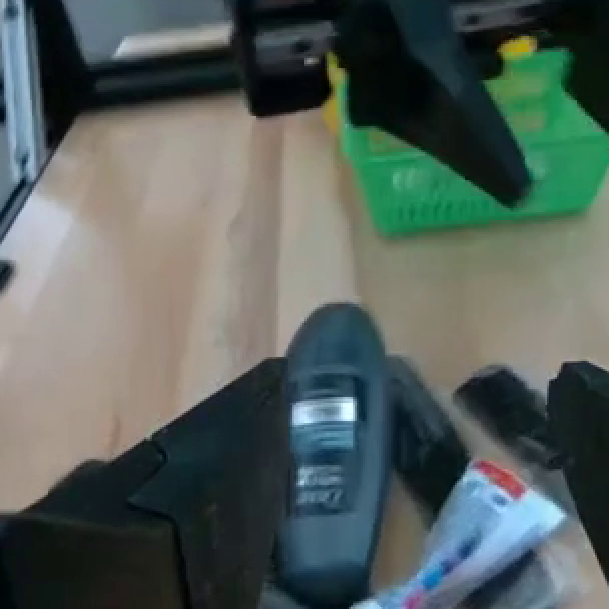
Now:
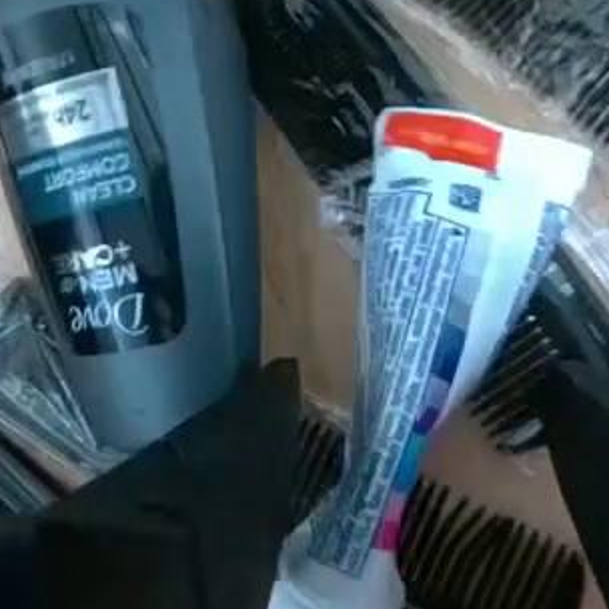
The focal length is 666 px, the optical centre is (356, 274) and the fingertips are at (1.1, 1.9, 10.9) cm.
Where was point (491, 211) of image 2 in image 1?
[509, 510]
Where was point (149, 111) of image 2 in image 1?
[362, 416]
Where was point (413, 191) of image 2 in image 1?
[475, 485]
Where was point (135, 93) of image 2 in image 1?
[357, 409]
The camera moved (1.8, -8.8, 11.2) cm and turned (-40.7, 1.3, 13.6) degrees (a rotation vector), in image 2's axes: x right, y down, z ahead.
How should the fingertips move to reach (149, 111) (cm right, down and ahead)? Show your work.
In image 1: (362, 416)
Lens distortion: small
Corrected for the turn = (362, 416) rotated by (40.7, -1.3, -13.6) degrees = (320, -89)
Disparity in y = -89 - 111 = -200 px
Pixels from centre = -89 - 274 = -363 px
Depth = (focal length * move down - pixels from centre * move ahead) / disparity = (666 * (-8.8) - (-363) * 11.2) / (-200) = (-5860.8 - (-4065.6)) / (-200) = -1795.2 / (-200) = 9.0 cm
Right of the camera = (x - centre x) * depth / focal length = (149 - 356) * 9.0 / 666 = -2.8 cm
Down from the camera = (y - centre y) * depth / focal length = (111 - 274) * 9.0 / 666 = -2.2 cm
From the fingertips = (right, down, depth) - fingertips = (-2.8, -2.2, 9.0) - (1.1, 1.9, 10.9) = (-3.9, -4.1, -1.9) cm
Between the fingers? no
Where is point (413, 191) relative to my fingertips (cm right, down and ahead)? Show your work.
In image 1: (475, 485)
Lens distortion: small
Corrected for the turn = (475, 485) rotated by (40.7, -1.3, -13.6) degrees = (453, -41)
Disparity in y = -41 - 191 = -232 px
Pixels from centre = -41 - 274 = -315 px
Depth = (focal length * move down - pixels from centre * move ahead) / disparity = (666 * (-8.8) - (-315) * 11.2) / (-232) = (-5860.8 - (-3528)) / (-232) = -2332.8 / (-232) = 10.1 cm
Right of the camera = (x - centre x) * depth / focal length = (413 - 356) * 10.1 / 666 = 0.9 cm
Down from the camera = (y - centre y) * depth / focal length = (191 - 274) * 10.1 / 666 = -1.3 cm
From the fingertips = (right, down, depth) - fingertips = (0.9, -1.3, 10.1) - (1.1, 1.9, 10.9) = (-0.2, -3.2, -0.8) cm
Between the fingers? no
